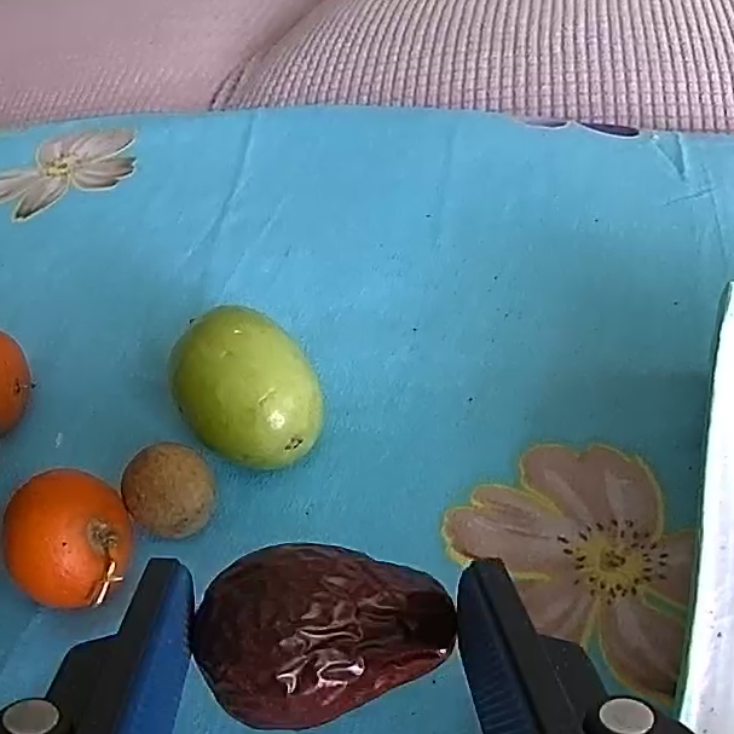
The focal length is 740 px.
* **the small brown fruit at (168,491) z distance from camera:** 0.188 m
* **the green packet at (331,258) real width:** Green packet not found
